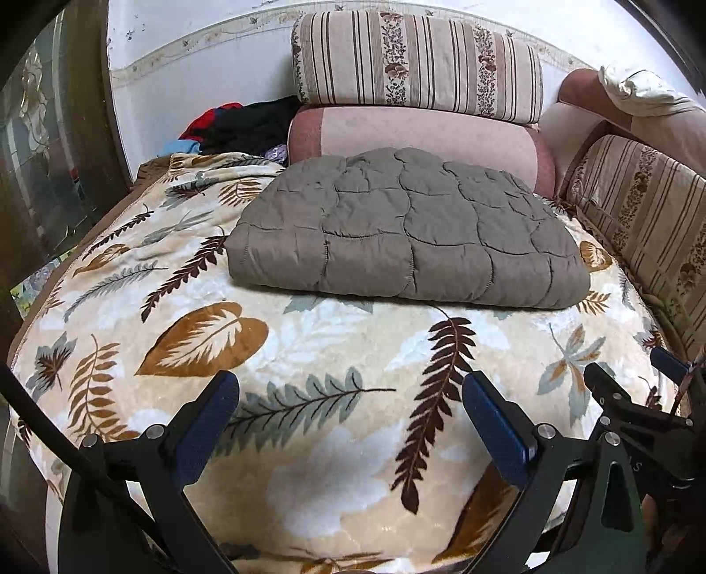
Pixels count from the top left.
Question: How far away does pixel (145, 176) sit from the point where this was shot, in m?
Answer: 0.662 m

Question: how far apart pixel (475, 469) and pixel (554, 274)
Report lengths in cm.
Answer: 26.4 cm

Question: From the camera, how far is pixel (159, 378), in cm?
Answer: 23.7 cm

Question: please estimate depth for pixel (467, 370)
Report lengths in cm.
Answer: 26.6 cm

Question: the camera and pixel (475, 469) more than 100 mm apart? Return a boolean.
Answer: True

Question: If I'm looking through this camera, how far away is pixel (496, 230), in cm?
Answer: 31.4 cm

